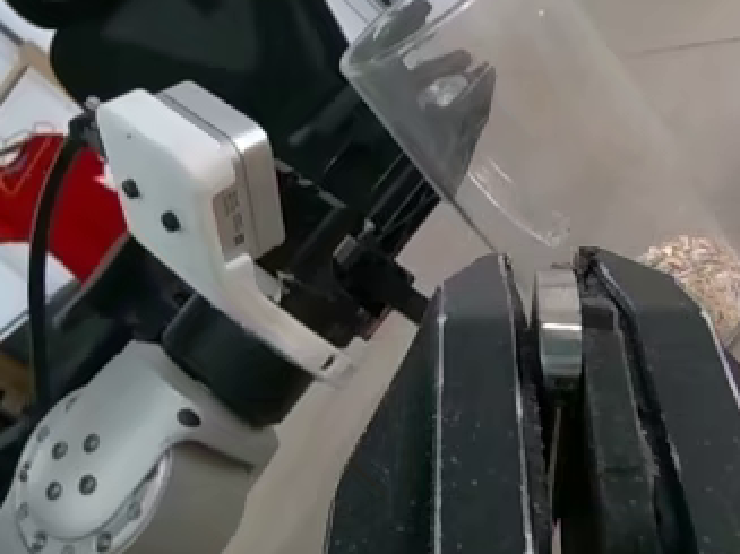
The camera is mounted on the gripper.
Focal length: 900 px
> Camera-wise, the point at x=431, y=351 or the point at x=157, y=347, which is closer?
the point at x=431, y=351
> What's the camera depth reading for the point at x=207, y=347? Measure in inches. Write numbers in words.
ten inches
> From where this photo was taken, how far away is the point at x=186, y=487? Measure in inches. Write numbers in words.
ten inches
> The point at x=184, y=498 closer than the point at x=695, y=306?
no
